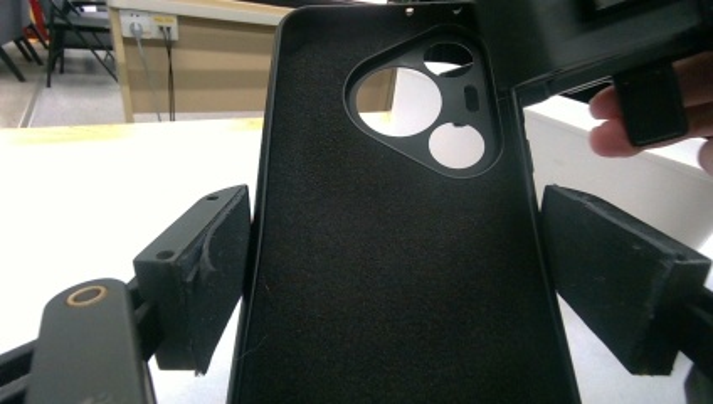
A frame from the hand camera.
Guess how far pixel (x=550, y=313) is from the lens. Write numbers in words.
three inches
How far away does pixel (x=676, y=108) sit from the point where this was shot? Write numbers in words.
five inches
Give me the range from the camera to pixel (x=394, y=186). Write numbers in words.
four inches
